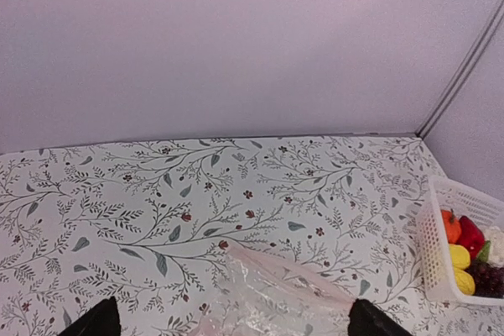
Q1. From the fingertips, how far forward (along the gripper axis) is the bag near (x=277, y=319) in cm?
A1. 18.2cm

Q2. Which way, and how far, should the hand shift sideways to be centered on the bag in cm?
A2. right 6.3cm

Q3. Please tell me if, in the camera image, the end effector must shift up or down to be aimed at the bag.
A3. down

